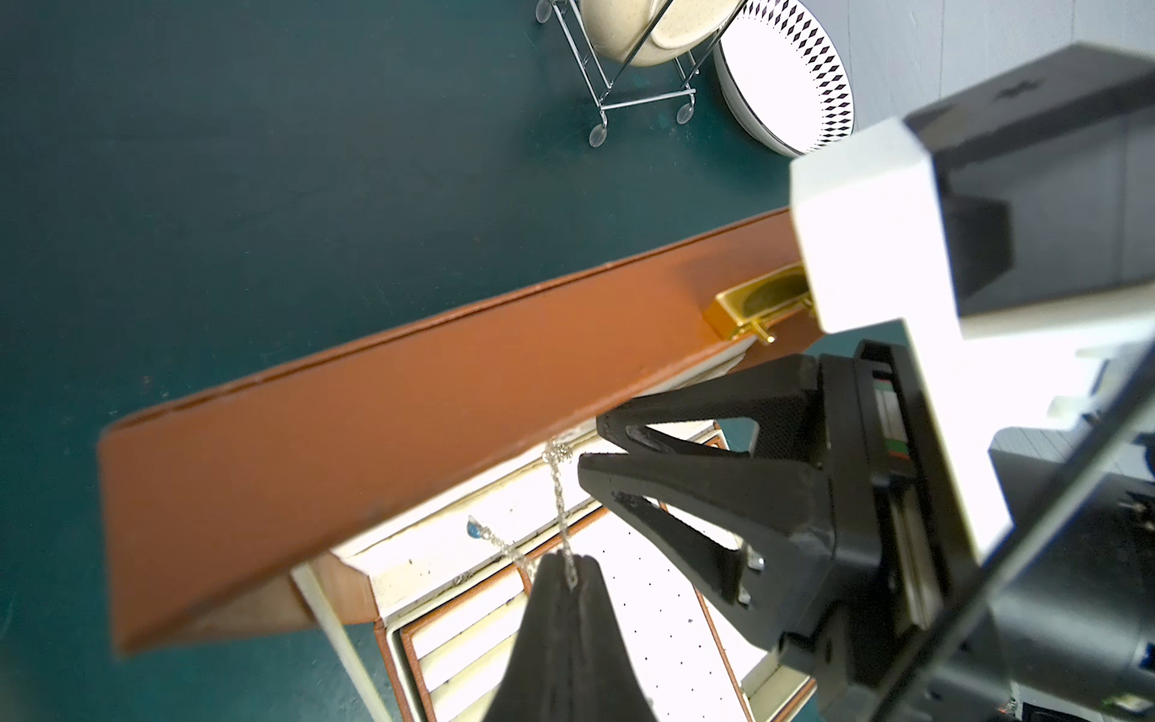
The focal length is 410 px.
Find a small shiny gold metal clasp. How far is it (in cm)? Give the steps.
Position in the image: (755, 304)
Edges: (749, 281), (773, 341)
Size in pixels = √((773 − 749)² + (341 − 281)²) = 65 px
Actual size ≈ 1.4 cm
Depth = focal length × actual size ÷ size in pixels = 410 × 1.4 ÷ 65 = 8.8 cm
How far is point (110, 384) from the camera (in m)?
0.205
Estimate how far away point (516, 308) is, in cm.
8.5
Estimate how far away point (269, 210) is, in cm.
24.8
